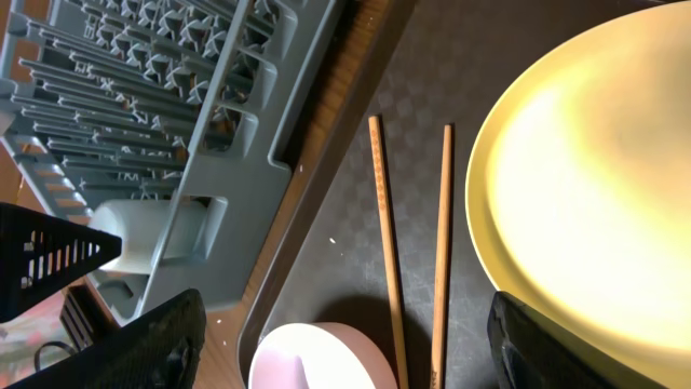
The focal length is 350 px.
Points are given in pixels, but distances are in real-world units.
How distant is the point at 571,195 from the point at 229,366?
0.343 metres

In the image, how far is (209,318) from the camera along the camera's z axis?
37.6 centimetres

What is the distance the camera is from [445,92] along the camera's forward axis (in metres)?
0.247

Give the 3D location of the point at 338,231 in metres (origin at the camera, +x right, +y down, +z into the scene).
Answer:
(-0.003, 0.032, 0.290)

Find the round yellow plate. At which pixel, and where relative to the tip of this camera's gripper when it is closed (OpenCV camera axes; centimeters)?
[605, 184], offset (14.7, -4.0, 9.9)

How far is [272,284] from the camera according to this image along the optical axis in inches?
12.82

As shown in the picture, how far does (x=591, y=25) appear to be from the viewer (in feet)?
0.663

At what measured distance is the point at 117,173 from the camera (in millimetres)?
462

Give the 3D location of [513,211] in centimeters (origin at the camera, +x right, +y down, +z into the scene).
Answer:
(10.7, 1.1, 21.8)

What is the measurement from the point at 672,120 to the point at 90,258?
14.06 inches

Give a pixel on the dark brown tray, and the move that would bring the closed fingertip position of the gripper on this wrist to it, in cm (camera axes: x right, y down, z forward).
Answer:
(421, 65), offset (5.9, -12.9, 16.3)

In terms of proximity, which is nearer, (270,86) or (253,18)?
(253,18)

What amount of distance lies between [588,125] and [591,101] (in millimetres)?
14

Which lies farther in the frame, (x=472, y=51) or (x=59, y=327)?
(x=59, y=327)

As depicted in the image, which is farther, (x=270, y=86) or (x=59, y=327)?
(x=59, y=327)

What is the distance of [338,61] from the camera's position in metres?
0.299

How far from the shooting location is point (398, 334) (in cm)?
25.3

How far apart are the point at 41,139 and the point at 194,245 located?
329 mm

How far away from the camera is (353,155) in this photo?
0.938 feet
